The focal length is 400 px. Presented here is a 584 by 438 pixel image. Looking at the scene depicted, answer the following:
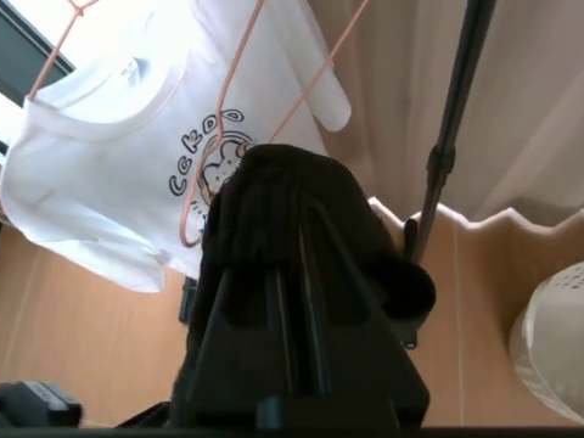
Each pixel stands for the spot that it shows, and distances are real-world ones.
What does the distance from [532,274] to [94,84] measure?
4.195ft

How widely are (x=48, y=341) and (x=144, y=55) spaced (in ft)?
4.914

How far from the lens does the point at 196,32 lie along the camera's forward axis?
0.442 meters

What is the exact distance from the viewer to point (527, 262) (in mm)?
1255

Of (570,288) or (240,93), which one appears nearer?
(240,93)

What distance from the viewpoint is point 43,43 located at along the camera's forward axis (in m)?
1.033

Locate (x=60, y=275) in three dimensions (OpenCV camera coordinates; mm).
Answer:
(-979, 240, 1581)

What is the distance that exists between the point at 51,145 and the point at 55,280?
1428 millimetres

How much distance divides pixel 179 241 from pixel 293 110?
29.0 centimetres

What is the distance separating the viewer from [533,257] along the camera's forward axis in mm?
1257

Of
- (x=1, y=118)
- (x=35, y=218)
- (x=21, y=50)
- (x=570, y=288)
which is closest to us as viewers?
(x=35, y=218)

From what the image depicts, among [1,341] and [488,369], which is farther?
[1,341]

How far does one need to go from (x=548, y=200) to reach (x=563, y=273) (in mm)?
287

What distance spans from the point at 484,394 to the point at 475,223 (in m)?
0.508

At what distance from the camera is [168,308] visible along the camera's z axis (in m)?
1.435

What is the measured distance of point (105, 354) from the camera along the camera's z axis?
4.665 ft

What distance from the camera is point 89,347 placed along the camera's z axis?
4.737ft

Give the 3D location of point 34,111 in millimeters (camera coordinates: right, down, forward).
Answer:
(-258, -108, 371)

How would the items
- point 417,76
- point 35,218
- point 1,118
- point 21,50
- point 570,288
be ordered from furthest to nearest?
point 1,118 → point 570,288 → point 21,50 → point 417,76 → point 35,218

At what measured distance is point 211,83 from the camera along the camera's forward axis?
0.509m

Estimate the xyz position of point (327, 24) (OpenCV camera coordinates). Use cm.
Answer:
(5.5, -30.5, 63.0)

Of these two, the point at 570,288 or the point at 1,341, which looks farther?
the point at 1,341

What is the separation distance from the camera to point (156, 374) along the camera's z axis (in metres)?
1.357
